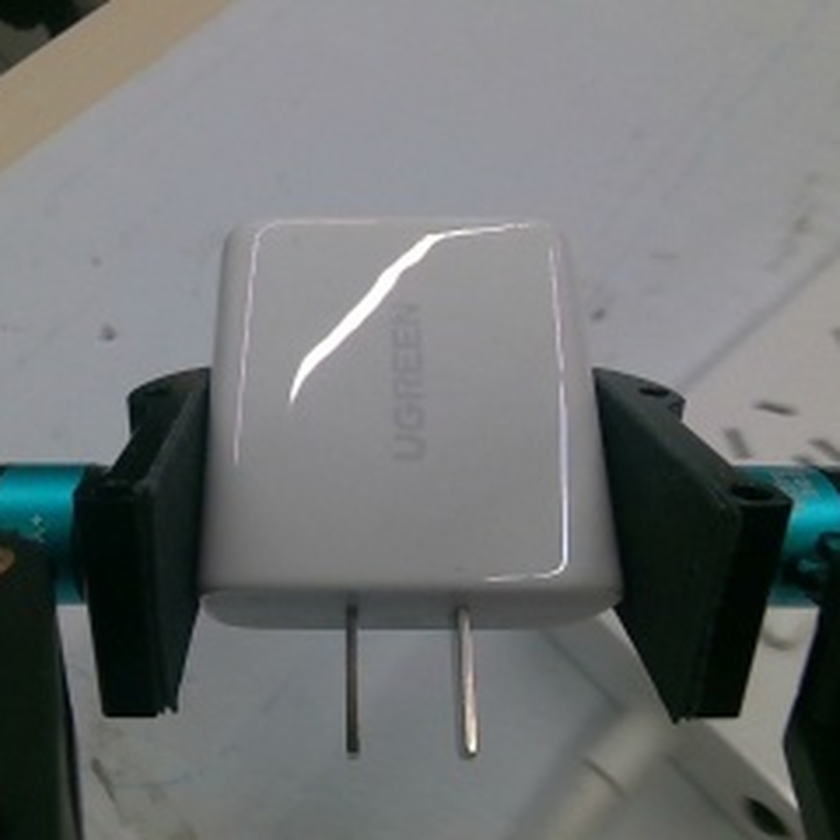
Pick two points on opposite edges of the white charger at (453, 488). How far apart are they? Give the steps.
Real span: about 4.9 cm
Edges: (208, 488), (607, 488)
Span in pixels = 607 - 208 = 399 px
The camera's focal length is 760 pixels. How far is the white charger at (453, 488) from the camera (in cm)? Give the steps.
Depth = focal length * real span / span in pixels = 760 * 4.9 / 399 = 9.3 cm
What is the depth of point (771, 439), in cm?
16.8
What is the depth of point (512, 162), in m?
0.262
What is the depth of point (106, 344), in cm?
23.7
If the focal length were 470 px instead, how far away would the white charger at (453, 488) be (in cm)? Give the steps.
Depth = focal length * real span / span in pixels = 470 * 4.9 / 399 = 5.8 cm
